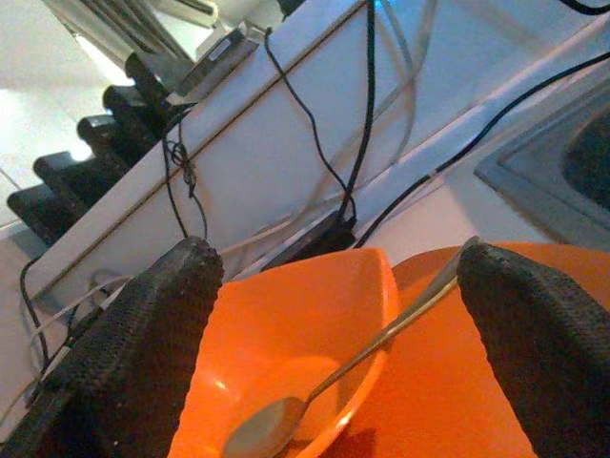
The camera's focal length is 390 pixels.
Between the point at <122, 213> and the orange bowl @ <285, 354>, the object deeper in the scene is the point at <122, 213>.
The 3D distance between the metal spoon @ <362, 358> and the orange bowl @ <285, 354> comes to 13.0 cm.
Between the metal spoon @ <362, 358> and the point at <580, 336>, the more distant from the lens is the metal spoon @ <362, 358>.
